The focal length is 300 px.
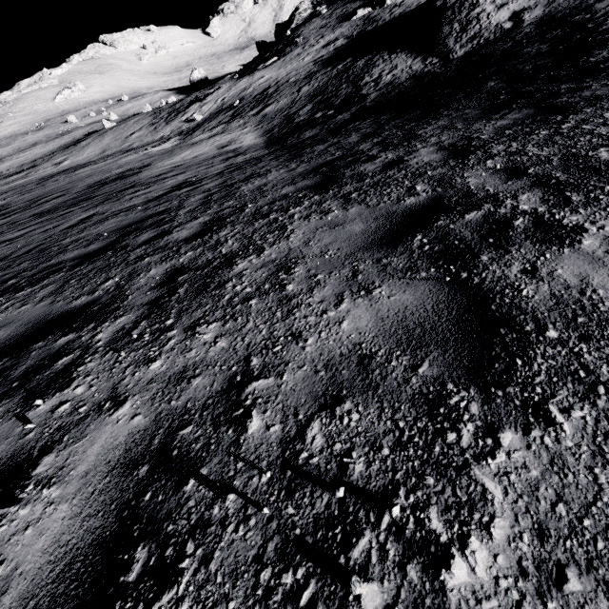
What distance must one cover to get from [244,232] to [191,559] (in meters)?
3.56

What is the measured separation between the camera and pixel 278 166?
8.10 meters

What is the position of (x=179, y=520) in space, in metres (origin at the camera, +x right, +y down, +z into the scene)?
(-0.56, 0.96, 1.35)

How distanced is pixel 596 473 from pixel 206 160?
52.1 feet

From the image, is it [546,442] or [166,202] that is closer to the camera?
[546,442]

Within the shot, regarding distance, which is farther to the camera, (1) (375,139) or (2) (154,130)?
(2) (154,130)

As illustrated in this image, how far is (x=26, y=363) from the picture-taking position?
2.76 m

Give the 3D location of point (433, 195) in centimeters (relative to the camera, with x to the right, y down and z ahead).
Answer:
(151, -128, 357)

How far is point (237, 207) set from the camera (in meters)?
5.41

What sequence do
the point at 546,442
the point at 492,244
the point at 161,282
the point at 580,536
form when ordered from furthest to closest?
the point at 161,282, the point at 492,244, the point at 546,442, the point at 580,536

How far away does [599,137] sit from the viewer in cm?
372

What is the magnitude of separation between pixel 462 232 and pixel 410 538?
2442 millimetres

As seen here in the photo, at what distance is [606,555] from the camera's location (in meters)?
0.96

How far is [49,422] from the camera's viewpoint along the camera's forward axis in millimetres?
2055

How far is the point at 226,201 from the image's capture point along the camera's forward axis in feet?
20.0

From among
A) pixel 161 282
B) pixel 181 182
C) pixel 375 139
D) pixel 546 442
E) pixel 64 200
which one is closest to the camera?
pixel 546 442

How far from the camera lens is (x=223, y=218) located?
5055 mm

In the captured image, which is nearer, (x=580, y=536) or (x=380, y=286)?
(x=580, y=536)

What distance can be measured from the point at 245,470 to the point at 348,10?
2137 inches

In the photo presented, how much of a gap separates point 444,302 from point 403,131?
6.87 metres

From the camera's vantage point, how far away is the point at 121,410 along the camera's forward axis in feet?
6.50

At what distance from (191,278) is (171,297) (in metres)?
0.35

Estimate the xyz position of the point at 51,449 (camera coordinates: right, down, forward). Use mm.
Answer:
(-1539, 884, 1854)
